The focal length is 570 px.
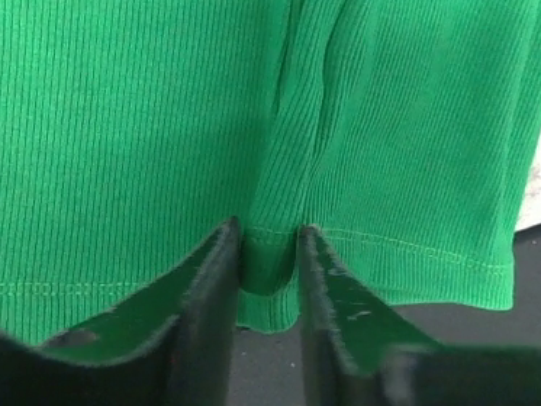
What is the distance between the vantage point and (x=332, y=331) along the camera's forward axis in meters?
0.08

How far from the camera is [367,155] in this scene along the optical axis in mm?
169

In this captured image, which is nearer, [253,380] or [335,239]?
[335,239]

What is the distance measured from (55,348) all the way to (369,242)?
0.12 meters

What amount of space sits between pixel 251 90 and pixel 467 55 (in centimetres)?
6.8

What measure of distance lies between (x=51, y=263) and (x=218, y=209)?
46 mm

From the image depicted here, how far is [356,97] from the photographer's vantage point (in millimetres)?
159

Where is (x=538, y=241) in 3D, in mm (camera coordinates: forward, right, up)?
(212, 102, -15)

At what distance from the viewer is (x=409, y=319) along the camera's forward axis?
0.20 metres

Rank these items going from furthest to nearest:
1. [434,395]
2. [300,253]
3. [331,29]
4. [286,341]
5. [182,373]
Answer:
[286,341], [331,29], [300,253], [182,373], [434,395]

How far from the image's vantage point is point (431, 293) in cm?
18.8

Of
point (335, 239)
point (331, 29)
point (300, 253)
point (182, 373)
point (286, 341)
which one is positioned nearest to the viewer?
point (182, 373)

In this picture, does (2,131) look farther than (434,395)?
Yes

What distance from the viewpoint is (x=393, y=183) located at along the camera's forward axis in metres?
0.17

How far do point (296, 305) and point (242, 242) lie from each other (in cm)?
3.1

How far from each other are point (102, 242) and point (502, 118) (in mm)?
124

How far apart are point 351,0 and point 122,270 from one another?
0.10m

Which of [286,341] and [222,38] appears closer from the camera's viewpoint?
[222,38]

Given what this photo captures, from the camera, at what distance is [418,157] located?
17.5 cm

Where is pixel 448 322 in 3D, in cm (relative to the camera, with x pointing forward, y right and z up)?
(21.1, 6.6, -4.4)

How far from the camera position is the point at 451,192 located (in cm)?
18.1

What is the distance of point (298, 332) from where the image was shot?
19.2 cm

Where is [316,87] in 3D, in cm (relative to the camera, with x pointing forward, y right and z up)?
(15.1, 1.3, 3.1)
